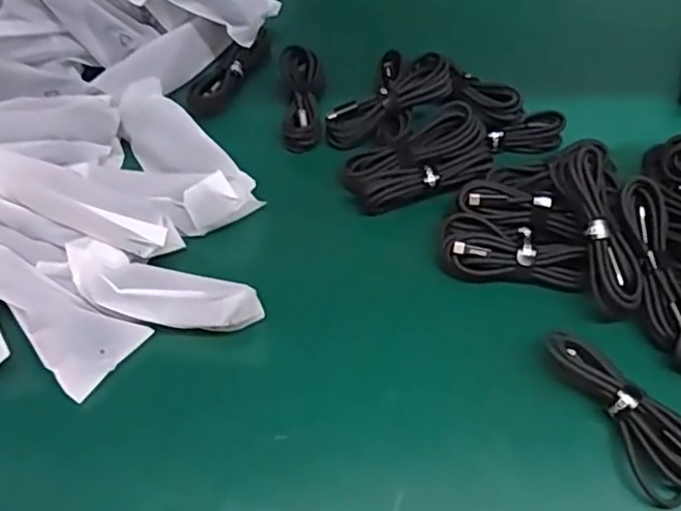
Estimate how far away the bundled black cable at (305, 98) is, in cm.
56.5
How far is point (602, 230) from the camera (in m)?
0.423
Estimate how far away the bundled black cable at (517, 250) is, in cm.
45.5
